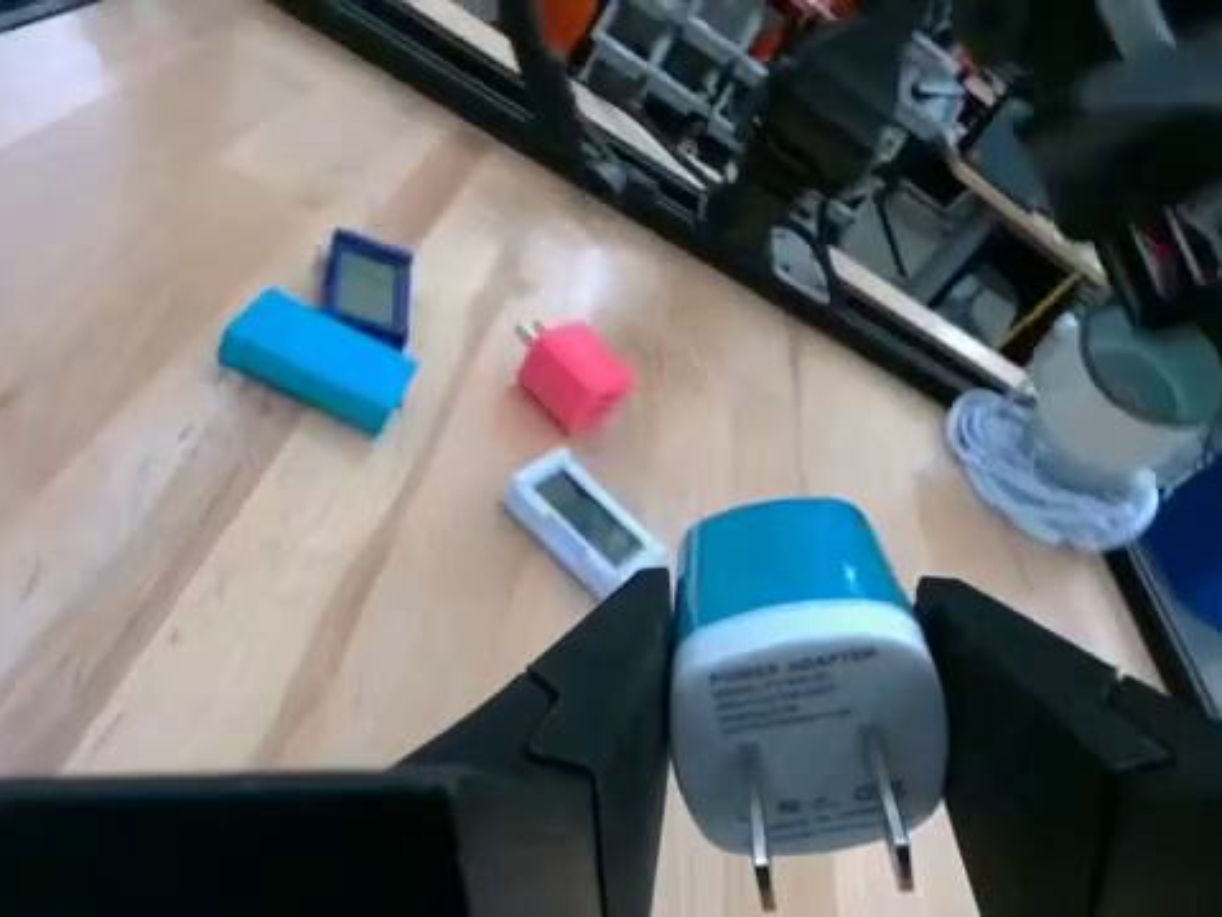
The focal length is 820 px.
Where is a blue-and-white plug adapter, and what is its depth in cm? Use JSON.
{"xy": [803, 658], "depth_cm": 8.2}
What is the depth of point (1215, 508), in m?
2.946
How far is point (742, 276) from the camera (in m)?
0.594
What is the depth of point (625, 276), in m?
0.508
